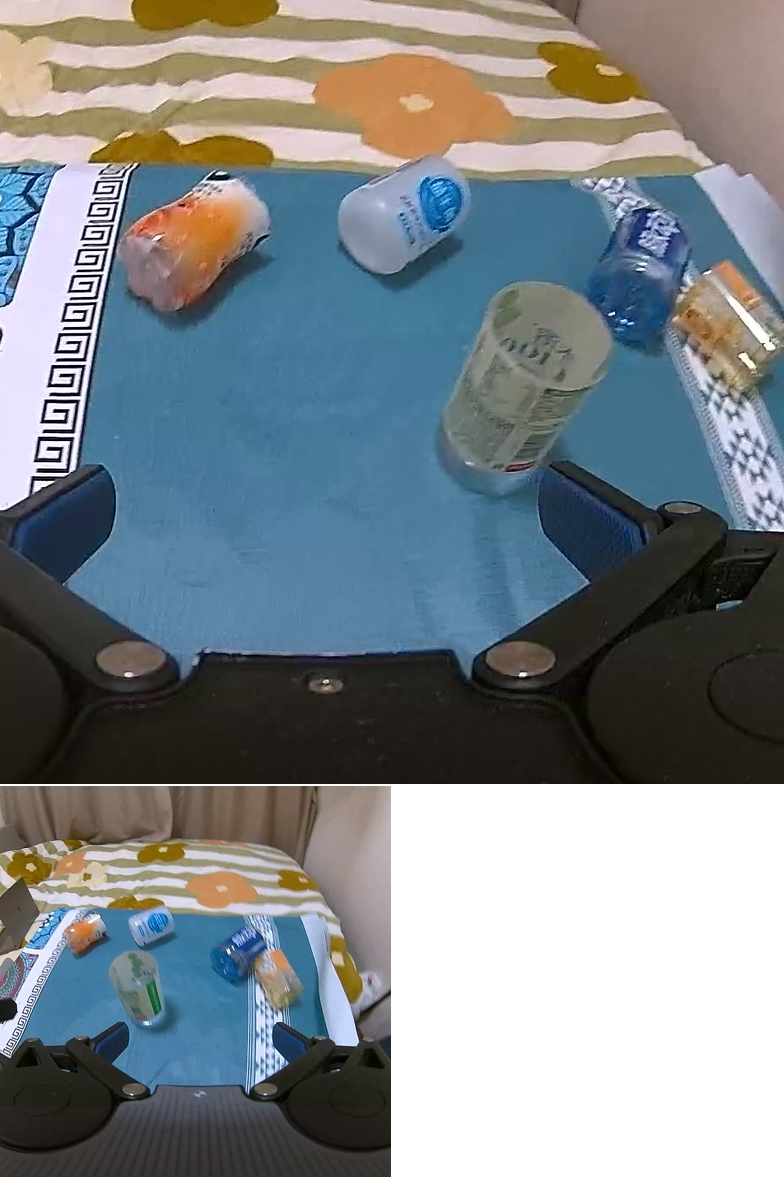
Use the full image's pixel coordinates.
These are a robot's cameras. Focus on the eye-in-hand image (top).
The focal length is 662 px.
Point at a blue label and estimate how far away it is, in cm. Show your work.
Position in the image: (441, 204)
Opposite edges: (437, 176), (444, 231)
Apparent span = sqrt((444 - 437)^2 + (231 - 176)^2) = 55 px
True span ≈ 3.5 cm
Distance from the camera = focal length * true span / apparent span = 662 * 3.5 / 55 = 42.1 cm
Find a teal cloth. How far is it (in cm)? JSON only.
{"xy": [296, 413], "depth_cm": 35.8}
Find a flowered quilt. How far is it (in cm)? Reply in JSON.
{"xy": [252, 69], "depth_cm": 91.2}
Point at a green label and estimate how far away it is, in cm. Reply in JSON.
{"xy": [521, 388], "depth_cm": 27.0}
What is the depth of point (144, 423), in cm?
34.2
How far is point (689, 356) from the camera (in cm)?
41.4
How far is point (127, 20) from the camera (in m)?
0.978
